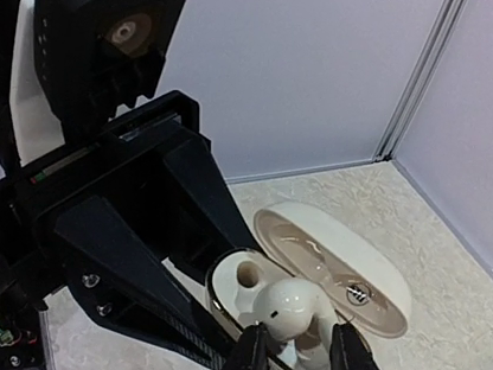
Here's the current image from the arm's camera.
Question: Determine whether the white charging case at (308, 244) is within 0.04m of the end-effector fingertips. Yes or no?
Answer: yes

